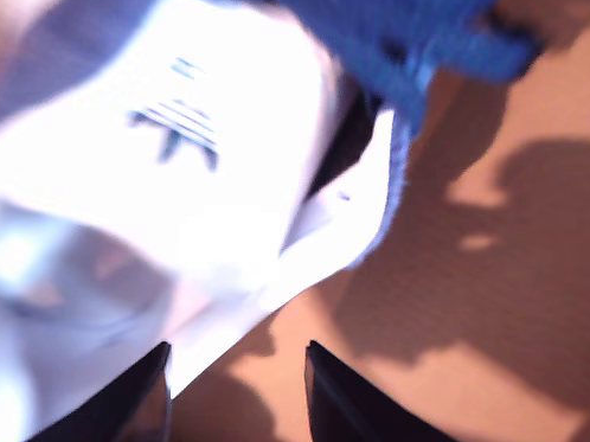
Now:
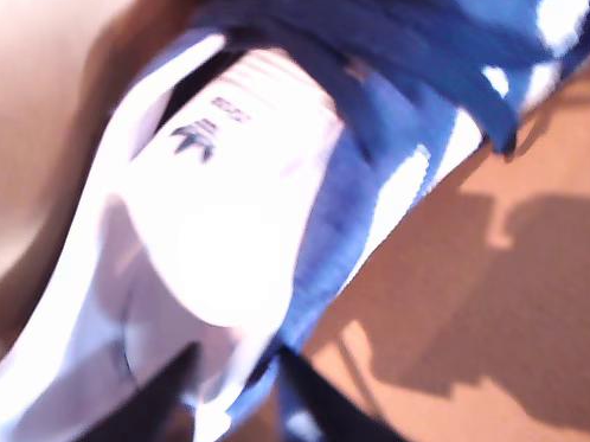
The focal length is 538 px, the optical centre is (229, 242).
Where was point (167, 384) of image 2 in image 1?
on the gripper
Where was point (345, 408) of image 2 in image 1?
on the gripper
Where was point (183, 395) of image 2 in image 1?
on the gripper
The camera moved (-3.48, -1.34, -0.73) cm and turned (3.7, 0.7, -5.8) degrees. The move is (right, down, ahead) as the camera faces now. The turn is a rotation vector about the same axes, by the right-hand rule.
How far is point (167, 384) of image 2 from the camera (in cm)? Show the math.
Same point in image 1: it moves with the camera, so can't triangulate
Depth by eye ≈ 10.5 cm
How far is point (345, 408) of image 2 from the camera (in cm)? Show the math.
Same point in image 1: it moves with the camera, so can't triangulate
Depth by eye ≈ 9.6 cm
